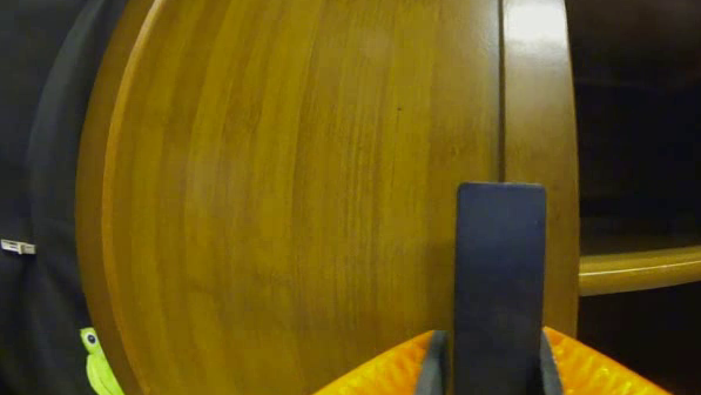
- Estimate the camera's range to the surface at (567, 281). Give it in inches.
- Approximately 5.2 inches.
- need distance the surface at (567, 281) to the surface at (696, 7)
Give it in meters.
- Somewhere around 0.268 meters.
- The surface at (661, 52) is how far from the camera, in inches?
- It's 10.1 inches away.
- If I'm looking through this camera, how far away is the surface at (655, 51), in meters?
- Depth: 0.260 meters.
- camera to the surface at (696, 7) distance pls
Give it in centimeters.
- Close to 15.8 centimeters.
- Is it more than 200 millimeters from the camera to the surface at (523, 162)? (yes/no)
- No.
